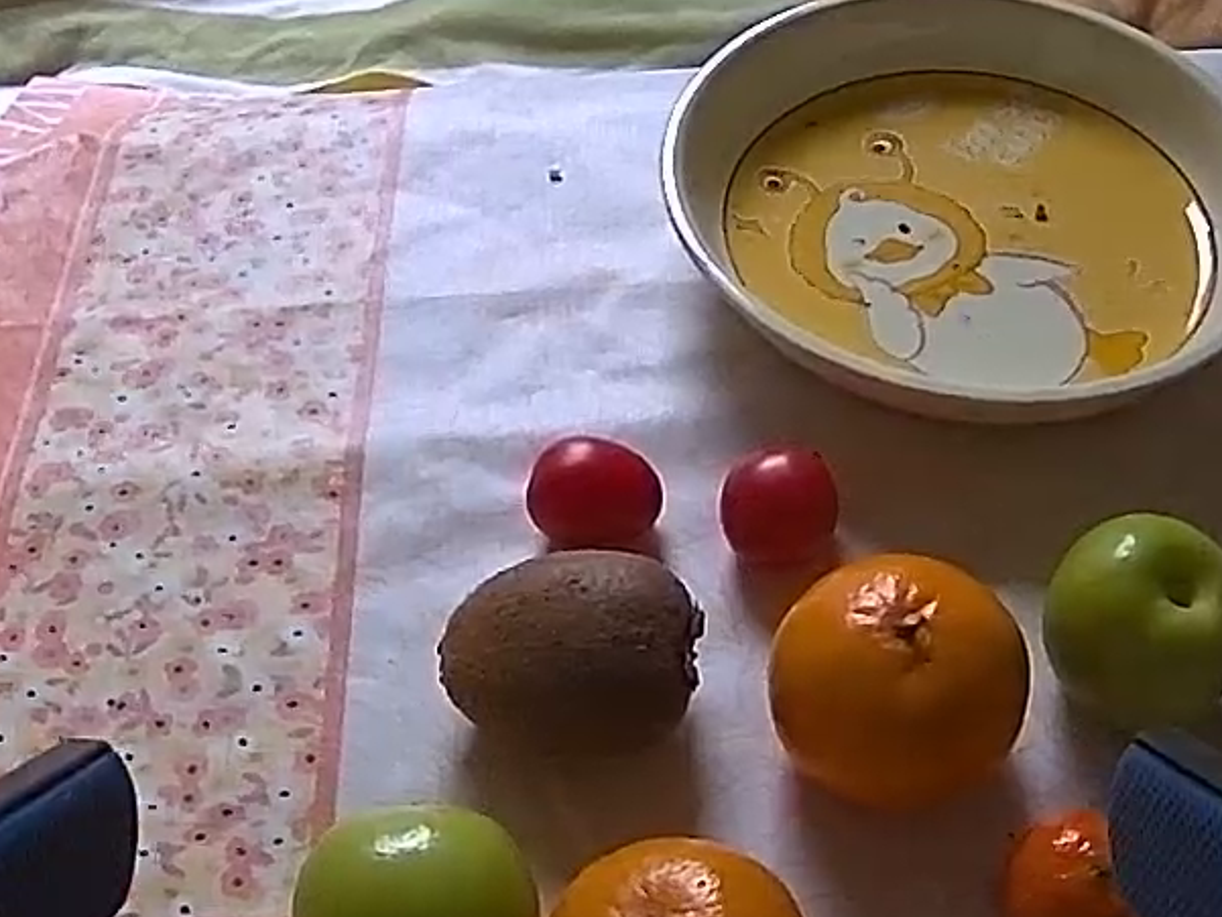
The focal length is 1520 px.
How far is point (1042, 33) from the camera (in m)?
0.519
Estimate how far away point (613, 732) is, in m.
0.352
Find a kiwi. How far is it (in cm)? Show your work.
Pixel: (560, 651)
Opposite edges: (440, 651), (694, 651)
Span in pixels = 694 - 440 = 254 px
True span ≈ 6.2 cm
Distance = focal length · true span / span in pixels = 1520 · 6.2 / 254 = 37.1 cm
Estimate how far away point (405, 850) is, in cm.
31.1
